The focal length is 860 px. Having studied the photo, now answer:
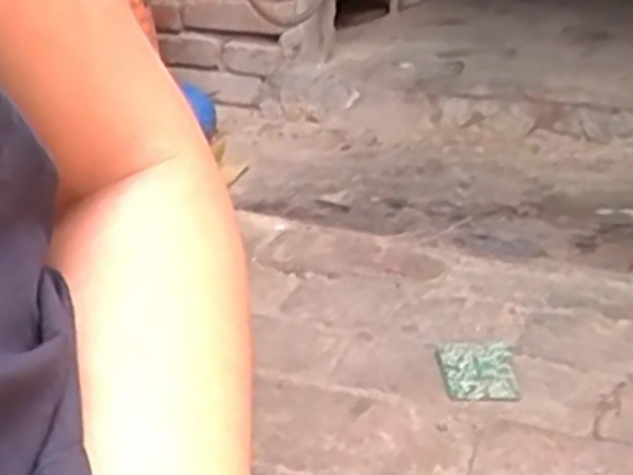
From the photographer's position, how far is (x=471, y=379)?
0.80m

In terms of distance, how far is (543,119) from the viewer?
1.38 m

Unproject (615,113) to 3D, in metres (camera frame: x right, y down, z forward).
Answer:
(0.461, -0.191, 1.336)

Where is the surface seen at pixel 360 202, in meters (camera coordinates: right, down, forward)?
(0.064, -0.052, 1.252)

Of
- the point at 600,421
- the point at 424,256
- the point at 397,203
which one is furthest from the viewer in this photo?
the point at 397,203

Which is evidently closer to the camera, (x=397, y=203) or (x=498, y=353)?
(x=498, y=353)

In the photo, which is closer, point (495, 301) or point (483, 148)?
point (495, 301)

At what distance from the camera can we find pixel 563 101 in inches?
52.82

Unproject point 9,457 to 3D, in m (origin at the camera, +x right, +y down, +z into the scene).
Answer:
(-0.077, 0.055, 0.213)

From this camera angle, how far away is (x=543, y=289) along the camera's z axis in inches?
38.48

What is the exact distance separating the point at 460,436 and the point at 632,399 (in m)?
0.16

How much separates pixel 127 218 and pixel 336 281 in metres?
0.76

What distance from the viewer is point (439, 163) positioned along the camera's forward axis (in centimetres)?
137.4

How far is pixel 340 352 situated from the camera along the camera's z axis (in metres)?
0.85

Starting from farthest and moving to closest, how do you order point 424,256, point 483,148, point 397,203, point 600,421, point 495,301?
point 483,148 > point 397,203 > point 424,256 > point 495,301 > point 600,421

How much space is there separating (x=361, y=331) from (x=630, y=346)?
267 millimetres

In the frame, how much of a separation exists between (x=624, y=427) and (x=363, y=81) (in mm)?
952

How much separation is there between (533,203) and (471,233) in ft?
0.42

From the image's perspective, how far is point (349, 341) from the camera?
0.88m

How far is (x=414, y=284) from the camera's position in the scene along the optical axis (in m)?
1.01

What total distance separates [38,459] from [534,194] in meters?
1.08

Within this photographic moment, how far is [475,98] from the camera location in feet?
4.66

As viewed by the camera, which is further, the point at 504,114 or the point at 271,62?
the point at 271,62
